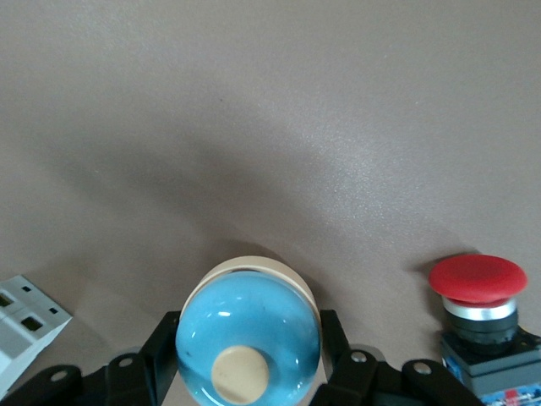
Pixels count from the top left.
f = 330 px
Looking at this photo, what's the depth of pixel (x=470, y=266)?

14.6 cm

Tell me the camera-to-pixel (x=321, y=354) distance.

14.2 cm

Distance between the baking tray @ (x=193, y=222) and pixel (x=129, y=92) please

not in the image

